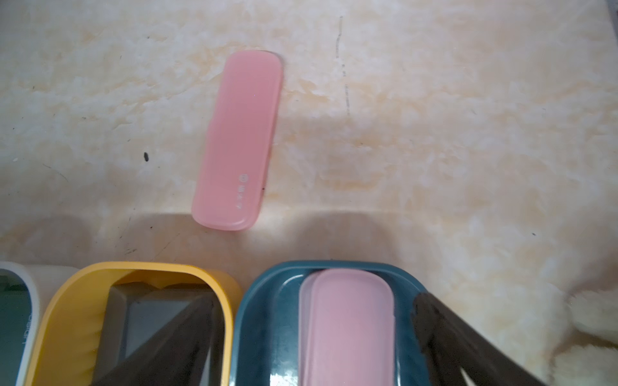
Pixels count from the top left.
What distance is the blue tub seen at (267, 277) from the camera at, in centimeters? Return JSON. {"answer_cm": 18.2}
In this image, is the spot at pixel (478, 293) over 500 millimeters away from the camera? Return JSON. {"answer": false}
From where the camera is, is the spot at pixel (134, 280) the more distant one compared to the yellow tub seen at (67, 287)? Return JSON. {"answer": true}
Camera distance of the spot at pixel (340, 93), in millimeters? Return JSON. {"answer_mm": 293}
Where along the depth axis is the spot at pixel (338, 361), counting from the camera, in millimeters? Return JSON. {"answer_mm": 193}
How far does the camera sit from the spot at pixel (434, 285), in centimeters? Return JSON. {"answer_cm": 23.7}
